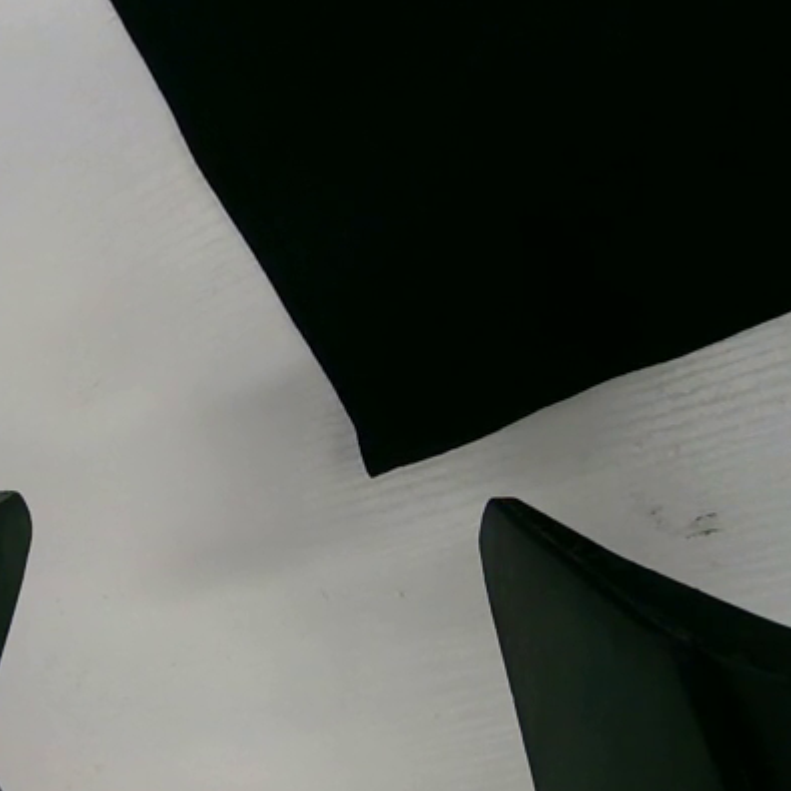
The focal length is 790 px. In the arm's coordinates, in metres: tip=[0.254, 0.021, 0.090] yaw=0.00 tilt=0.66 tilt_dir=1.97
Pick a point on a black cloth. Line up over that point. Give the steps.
Black cloth: pixel (519, 167)
Going straight down, the gripper lands at: (345, 407)
Gap right in the image ≈ 0.042 m
Gap up in the image ≈ 0.064 m
Image right, in the arm's axes = (cos(yaw), sin(yaw)) = (cos(0.00), sin(0.00)) = (1.000, 0.000)
Image up, in the arm's axes = (-sin(yaw), cos(yaw)) = (0.000, 1.000)
Move = gap right × image right + gap up × image up = 0.042 × (1.000, 0.000) + 0.064 × (0.000, 1.000) = (0.042, 0.064) m
Target = tip + move = (0.254, 0.021) + (0.042, 0.064) = (0.296, 0.085) m
Length of the move = √(0.042² + 0.064²) = 0.077 m
Lined up before the move (within 0.02 m)? 0.077 ≥ 0.02, so no
